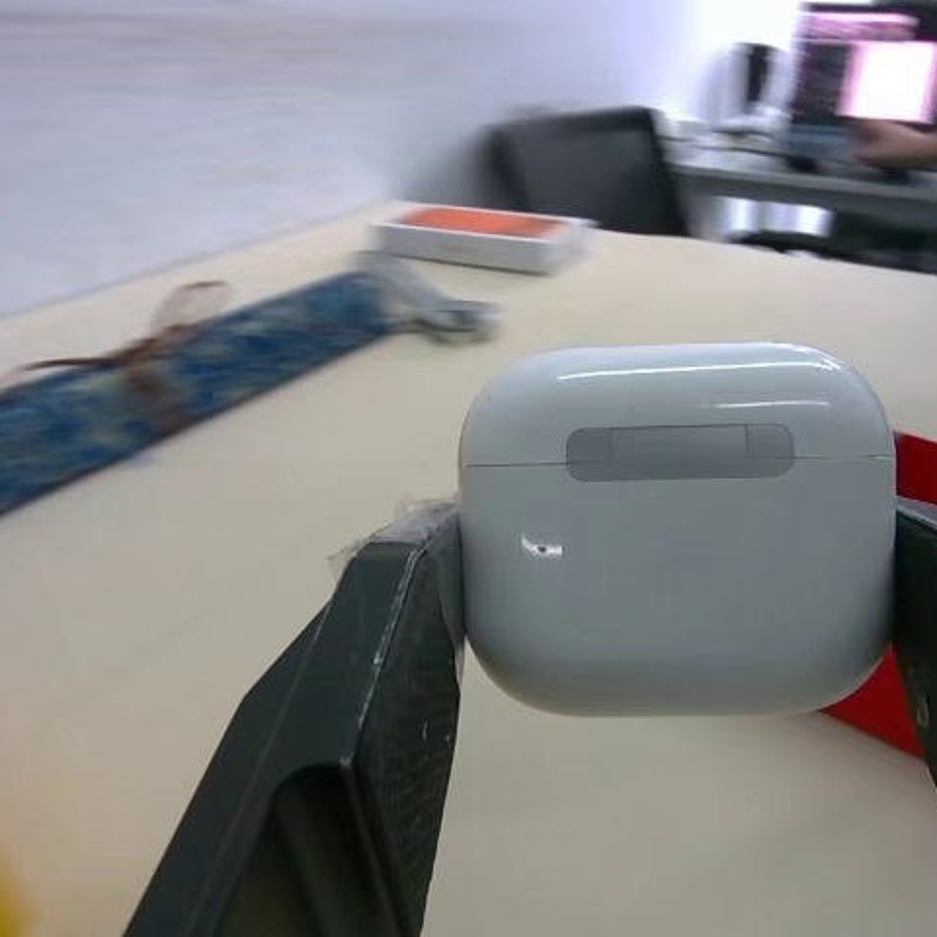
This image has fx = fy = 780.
Q1. Exceeds 28 millimetres in width: the white case at 680,506? Reply YES or NO.
A1. YES

Q2. Work out how far the white case at 680,506 is from the camera's viewpoint. Give it in mm. No need to be exact.
A2. The white case at 680,506 sits about 89 millimetres away.

